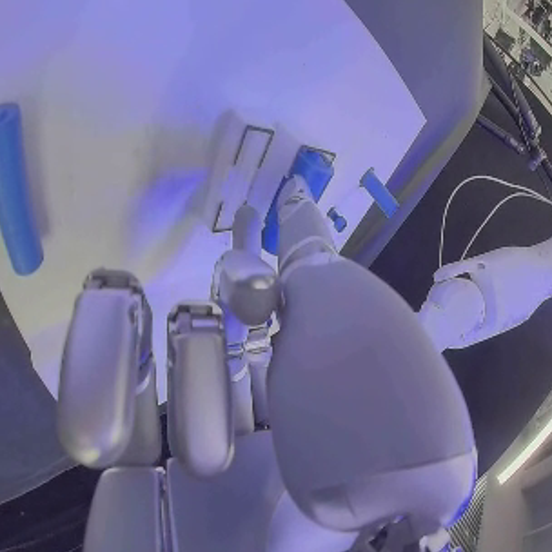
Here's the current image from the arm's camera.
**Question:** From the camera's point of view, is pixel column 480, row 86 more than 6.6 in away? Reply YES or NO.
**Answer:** YES

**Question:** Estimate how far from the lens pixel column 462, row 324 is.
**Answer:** 29 cm

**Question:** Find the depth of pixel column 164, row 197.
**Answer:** 11 cm

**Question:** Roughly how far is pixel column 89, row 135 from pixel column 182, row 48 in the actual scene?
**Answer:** 4 cm

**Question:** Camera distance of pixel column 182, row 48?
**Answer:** 7 cm

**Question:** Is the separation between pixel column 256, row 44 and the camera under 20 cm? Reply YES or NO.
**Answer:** YES

